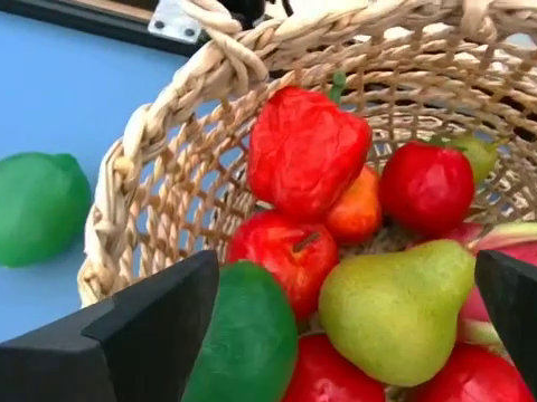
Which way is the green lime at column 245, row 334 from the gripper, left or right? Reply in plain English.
Measured against the claw, the green lime at column 245, row 334 lies left.

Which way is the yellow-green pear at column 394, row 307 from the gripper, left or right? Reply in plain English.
Measured against the claw, the yellow-green pear at column 394, row 307 lies right.

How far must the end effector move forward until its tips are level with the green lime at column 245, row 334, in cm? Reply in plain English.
In the pointing direction, the distance still to close between the jaws and the green lime at column 245, row 334 is 4.7 centimeters.

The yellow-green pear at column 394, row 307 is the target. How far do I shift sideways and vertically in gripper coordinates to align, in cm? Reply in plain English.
Aligning the claw with the yellow-green pear at column 394, row 307 in gripper coordinates takes 3.3 centimeters right and 6.2 centimeters down.

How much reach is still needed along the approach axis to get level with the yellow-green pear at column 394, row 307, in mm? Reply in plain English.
Along where the gripper points, the separation between its tips and the yellow-green pear at column 394, row 307 is 66 millimeters.

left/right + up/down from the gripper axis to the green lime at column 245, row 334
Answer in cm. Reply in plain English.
The alignment correction needed for the green lime at column 245, row 334 in the end effector's frame is 4.3 centimeters left and 6.4 centimeters down.

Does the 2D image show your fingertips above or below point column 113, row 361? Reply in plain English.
The fingertips appear above point column 113, row 361 in the 2D image.

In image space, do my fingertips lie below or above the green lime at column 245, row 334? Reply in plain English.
In the picture, the fingertips are above the green lime at column 245, row 334.

